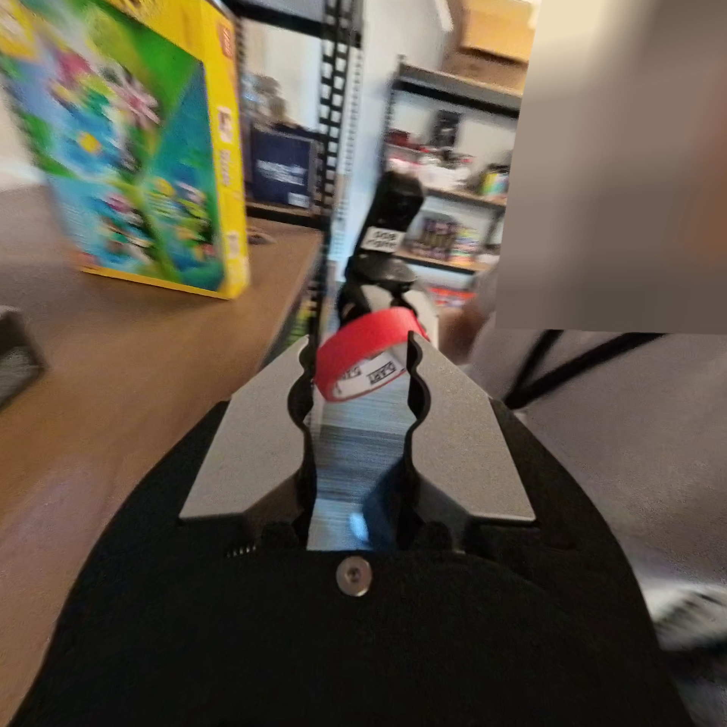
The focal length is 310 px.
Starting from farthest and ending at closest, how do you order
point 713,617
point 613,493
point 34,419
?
point 713,617, point 613,493, point 34,419

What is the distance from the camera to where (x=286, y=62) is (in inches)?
89.43

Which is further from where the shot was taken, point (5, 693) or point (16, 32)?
point (16, 32)

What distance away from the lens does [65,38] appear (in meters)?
0.263

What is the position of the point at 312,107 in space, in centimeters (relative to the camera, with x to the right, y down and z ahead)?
(-41.2, -205.4, 244.9)

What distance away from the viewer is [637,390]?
240 millimetres

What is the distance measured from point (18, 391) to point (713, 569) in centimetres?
50.7

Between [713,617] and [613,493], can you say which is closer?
[613,493]

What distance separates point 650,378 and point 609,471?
7.9 centimetres

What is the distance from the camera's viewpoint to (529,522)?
0.061 metres

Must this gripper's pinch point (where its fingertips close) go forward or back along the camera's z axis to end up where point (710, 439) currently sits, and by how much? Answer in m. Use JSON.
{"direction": "forward", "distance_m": 0.050}

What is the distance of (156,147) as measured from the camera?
0.302 m

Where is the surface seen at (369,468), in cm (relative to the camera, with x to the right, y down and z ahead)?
(3.3, 55.5, 160.6)

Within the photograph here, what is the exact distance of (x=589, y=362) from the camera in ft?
0.874

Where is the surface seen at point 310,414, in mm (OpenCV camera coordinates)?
(-241, 231, 1385)

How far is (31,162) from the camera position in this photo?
0.635 metres

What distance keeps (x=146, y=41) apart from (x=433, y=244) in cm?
252.3

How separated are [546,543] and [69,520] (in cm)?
23.4

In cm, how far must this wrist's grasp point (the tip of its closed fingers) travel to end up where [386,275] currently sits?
17.5

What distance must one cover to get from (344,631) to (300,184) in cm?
98.2

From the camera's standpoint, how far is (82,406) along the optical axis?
230 millimetres

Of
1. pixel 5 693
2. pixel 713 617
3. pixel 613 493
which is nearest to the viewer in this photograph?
pixel 5 693

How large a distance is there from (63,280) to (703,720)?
5.258ft

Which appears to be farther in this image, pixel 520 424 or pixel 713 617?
pixel 713 617

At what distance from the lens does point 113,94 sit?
11.08 inches

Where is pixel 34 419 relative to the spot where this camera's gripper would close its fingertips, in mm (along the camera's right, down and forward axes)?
(-232, 54, 63)

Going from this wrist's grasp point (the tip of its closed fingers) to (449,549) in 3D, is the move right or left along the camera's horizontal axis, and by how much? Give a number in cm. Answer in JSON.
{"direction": "right", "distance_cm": 1.7}
